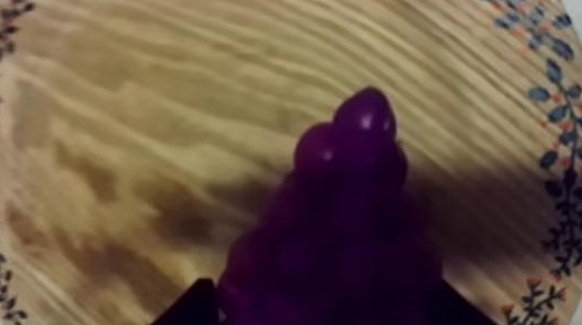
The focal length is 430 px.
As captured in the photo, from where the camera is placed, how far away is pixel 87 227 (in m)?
0.196

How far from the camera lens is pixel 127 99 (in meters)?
0.184

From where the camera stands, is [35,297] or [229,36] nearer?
[229,36]

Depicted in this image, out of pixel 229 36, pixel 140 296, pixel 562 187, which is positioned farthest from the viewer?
pixel 140 296

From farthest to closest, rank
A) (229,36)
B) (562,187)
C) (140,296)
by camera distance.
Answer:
(140,296) > (229,36) > (562,187)

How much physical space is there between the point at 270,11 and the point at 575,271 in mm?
162

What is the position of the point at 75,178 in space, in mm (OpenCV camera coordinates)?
(-107, 7, 195)

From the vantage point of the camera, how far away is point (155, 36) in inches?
7.00

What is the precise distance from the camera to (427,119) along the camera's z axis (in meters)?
0.154

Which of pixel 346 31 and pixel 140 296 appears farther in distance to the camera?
pixel 140 296

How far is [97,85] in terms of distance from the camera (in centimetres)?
18.7

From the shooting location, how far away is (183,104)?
178 mm

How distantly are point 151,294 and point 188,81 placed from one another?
100 millimetres

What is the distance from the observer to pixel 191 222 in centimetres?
18.3

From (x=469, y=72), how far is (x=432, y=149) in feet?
0.106

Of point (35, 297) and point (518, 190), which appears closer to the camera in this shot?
point (518, 190)

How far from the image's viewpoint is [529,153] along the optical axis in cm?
14.4

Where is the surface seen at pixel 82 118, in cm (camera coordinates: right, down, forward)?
(-10.1, -2.2, 19.0)

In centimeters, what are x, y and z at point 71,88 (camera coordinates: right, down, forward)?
(-10.8, -3.7, 19.1)

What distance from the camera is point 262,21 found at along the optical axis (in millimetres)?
167

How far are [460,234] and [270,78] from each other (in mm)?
95

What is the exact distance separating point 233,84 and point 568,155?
0.444ft

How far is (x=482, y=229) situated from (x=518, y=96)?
53 mm
